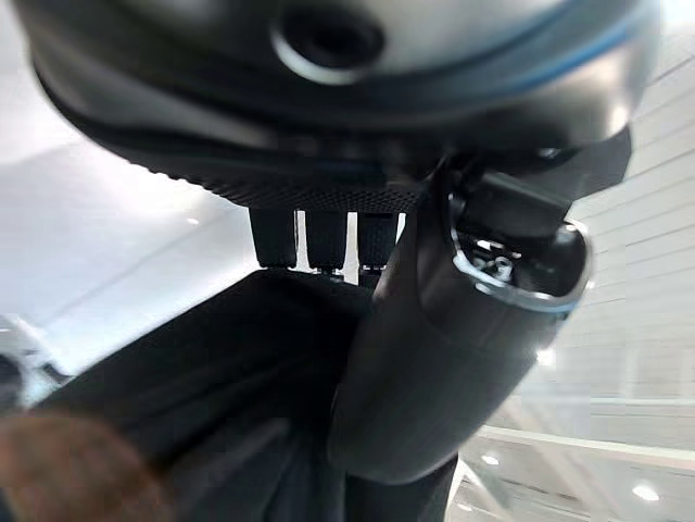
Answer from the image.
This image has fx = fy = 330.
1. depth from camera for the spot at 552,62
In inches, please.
1.9 in.
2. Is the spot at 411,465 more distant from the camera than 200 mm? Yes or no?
No
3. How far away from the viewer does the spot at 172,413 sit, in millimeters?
Estimated at 88 mm.
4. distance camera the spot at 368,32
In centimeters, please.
Roughly 4.5 cm.
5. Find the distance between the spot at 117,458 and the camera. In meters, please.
The camera is 0.080 m from the spot at 117,458.
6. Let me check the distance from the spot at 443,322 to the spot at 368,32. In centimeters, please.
Somewhere around 5.0 cm.
